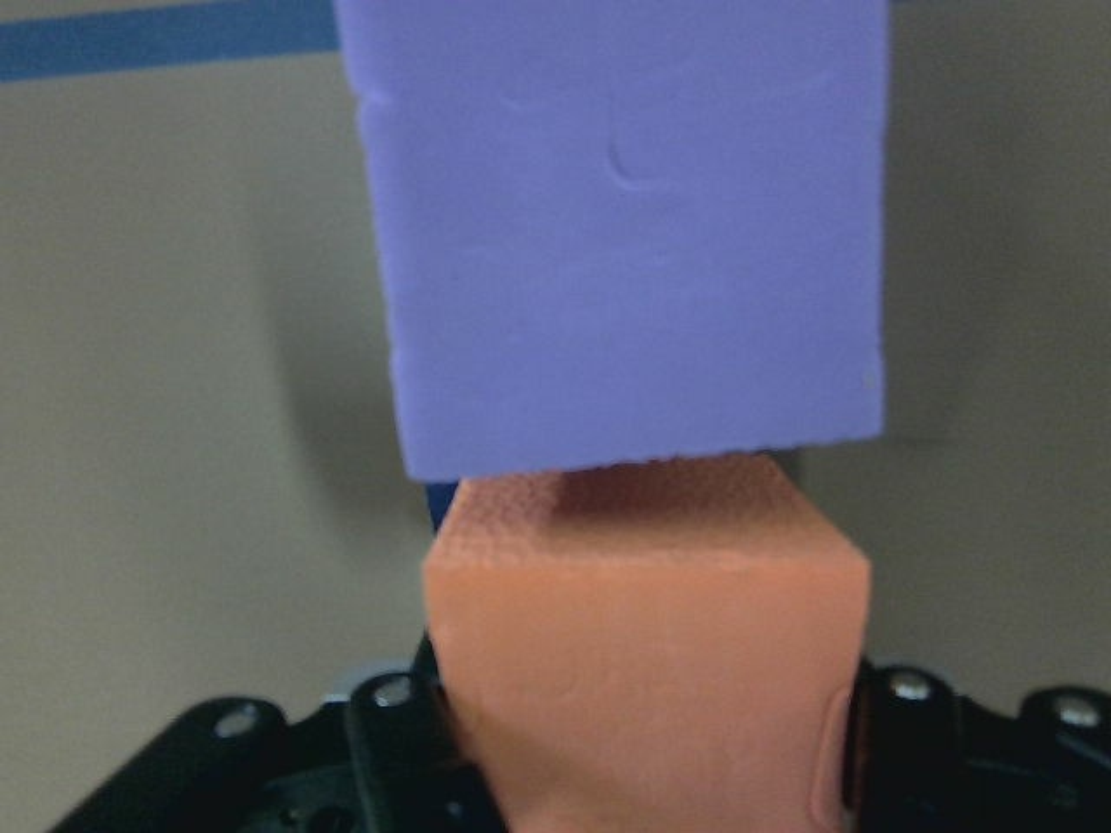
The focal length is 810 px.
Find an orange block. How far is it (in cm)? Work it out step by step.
Position in the image: (646, 625)
Edges: (434, 643), (860, 643)
Size in pixels = 860 − 434 = 426 px
Physical size ≈ 5.6 cm
Distance from the camera = focal length × physical size ÷ size in pixels = 810 × 5.6 ÷ 426 = 10.6 cm
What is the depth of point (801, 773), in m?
0.111
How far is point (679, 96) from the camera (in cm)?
8.7
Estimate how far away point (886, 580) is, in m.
0.168
